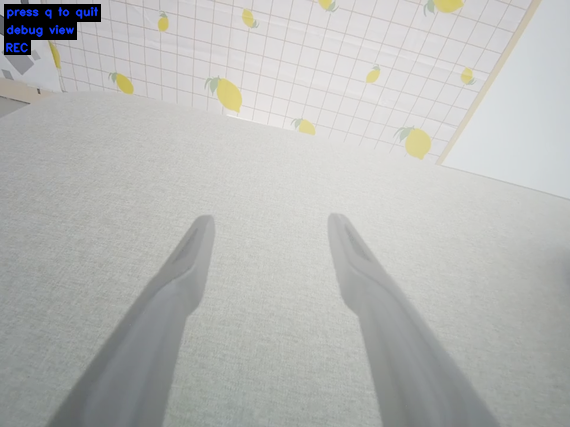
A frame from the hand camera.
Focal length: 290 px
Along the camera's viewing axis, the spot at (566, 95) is 92.4 centimeters out.
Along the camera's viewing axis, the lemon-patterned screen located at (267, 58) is 77.2 centimeters out.
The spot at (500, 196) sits 36.9 centimeters from the camera.
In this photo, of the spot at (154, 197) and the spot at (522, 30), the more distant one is the spot at (522, 30).
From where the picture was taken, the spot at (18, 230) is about 17.3 centimeters away.
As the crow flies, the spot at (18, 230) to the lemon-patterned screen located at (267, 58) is 75.3 centimeters.
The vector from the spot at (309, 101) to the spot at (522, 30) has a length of 53.2 centimeters.
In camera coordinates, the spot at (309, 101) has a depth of 83.7 centimeters.
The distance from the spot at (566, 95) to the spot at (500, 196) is 90.7 centimeters.
